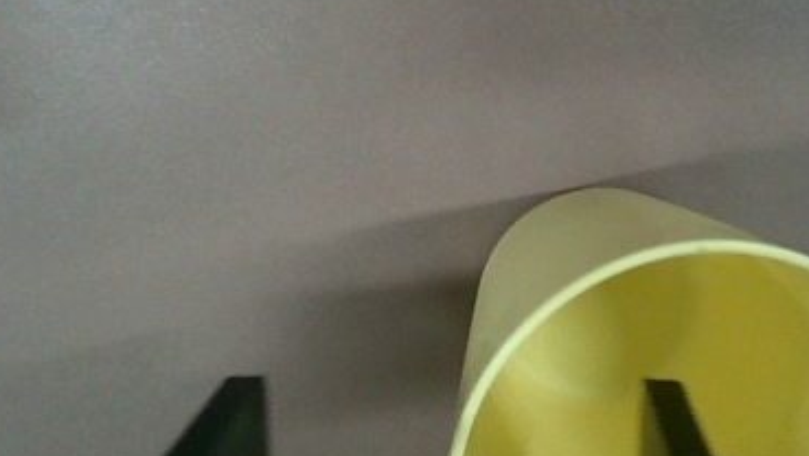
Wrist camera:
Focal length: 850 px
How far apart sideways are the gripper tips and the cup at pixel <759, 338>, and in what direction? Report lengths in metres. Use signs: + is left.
-0.065

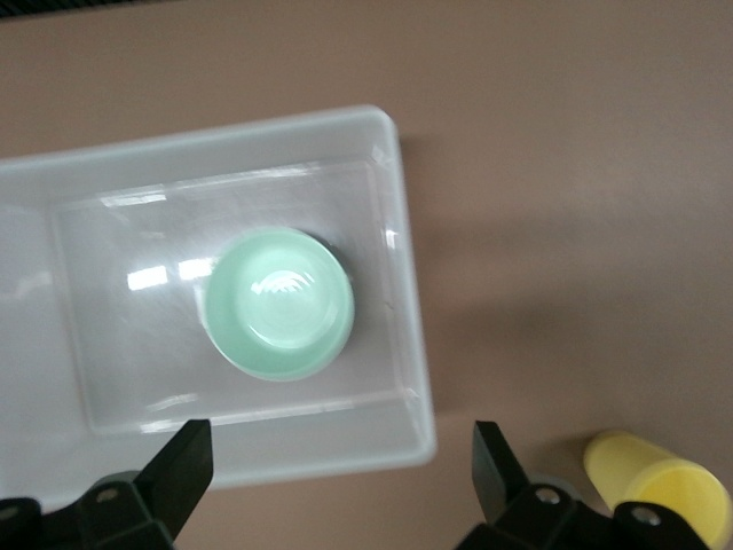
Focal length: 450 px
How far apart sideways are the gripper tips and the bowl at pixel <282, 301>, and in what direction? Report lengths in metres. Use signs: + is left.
+0.068

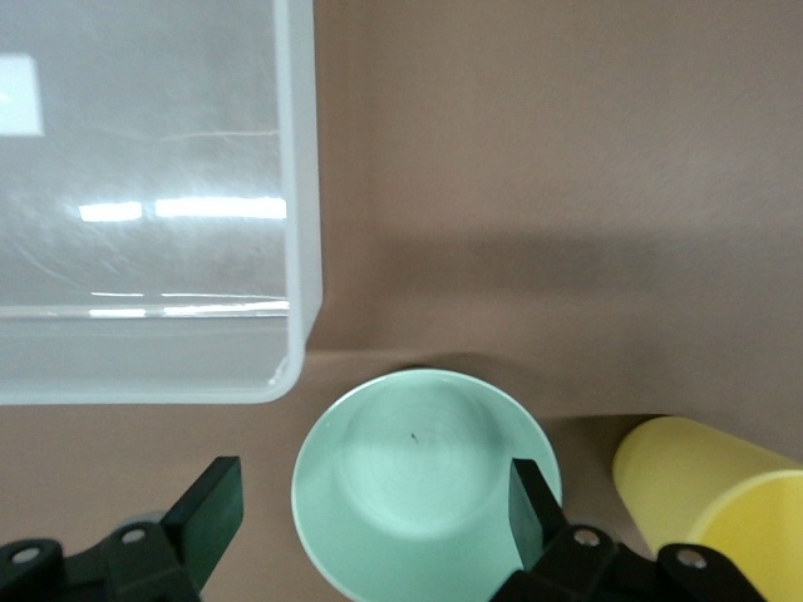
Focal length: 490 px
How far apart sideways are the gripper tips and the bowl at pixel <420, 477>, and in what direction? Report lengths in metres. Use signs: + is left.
-0.018

